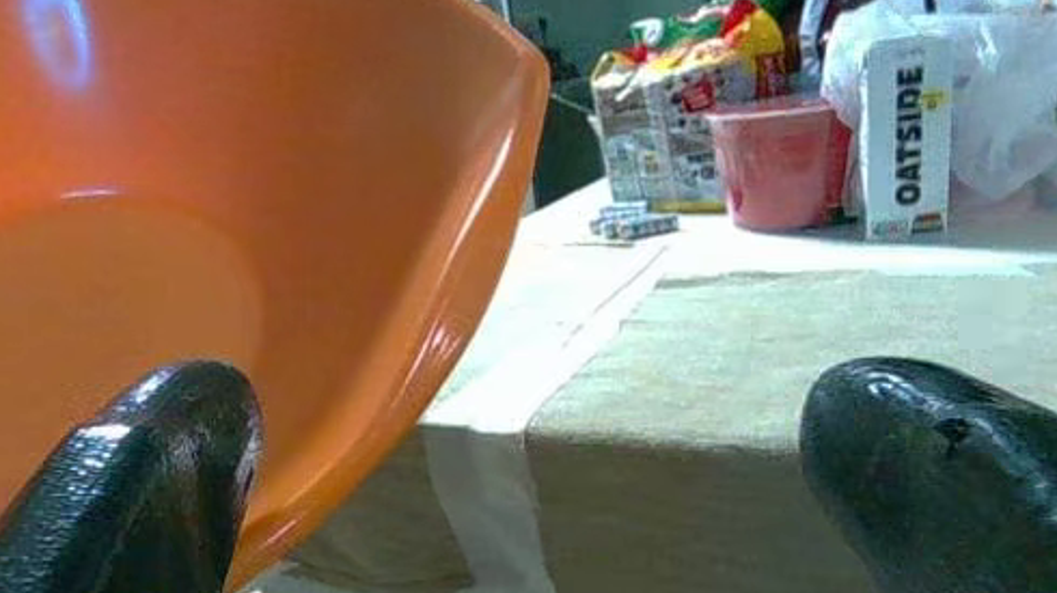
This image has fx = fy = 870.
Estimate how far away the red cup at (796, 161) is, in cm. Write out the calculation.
Real span: about 8.4 cm
Edge pixels: (722, 174), (845, 153)
Span in pixels = sqrt((845 - 722)^2 + (174 - 153)^2) = 125 px
Distance from the camera = focal length * real span / span in pixels = 870 * 8.4 / 125 = 58.5 cm
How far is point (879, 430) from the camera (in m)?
0.09
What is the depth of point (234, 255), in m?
0.20
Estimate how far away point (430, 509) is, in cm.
37.7
